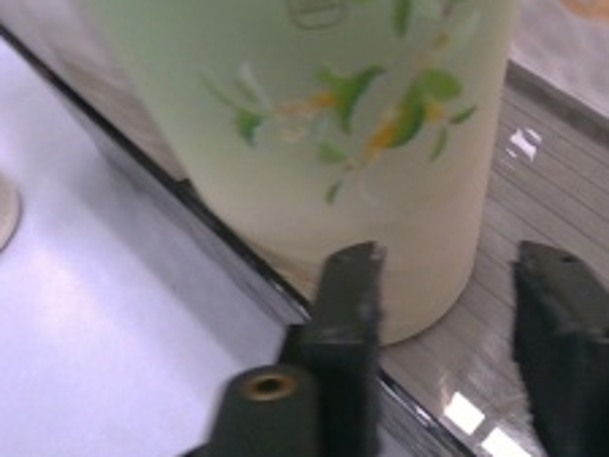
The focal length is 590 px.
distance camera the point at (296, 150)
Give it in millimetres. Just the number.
101

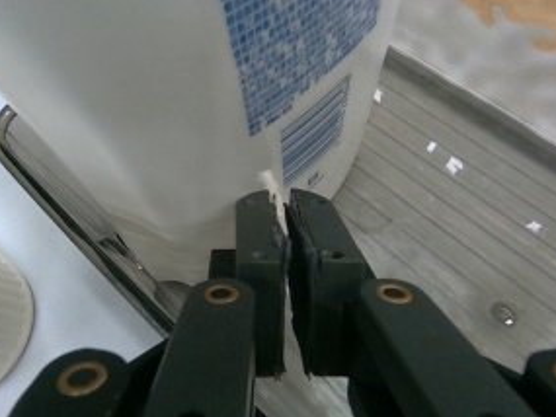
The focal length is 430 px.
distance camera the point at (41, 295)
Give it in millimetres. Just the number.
158

